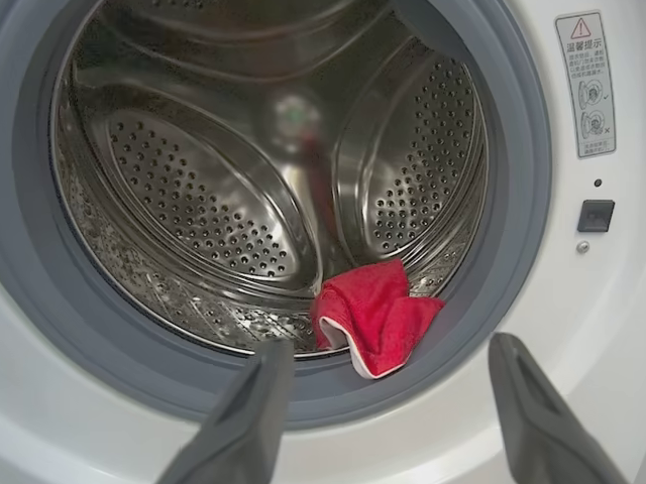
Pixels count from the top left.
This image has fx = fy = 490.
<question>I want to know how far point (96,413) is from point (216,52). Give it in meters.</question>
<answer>0.426 m</answer>
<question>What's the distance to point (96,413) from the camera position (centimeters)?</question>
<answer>35.3 cm</answer>
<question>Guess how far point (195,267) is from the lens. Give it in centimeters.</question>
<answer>72.1 cm</answer>
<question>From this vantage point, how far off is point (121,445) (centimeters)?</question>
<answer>36.2 cm</answer>
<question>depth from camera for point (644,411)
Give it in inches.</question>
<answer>13.7 in</answer>
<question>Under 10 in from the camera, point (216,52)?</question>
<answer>no</answer>
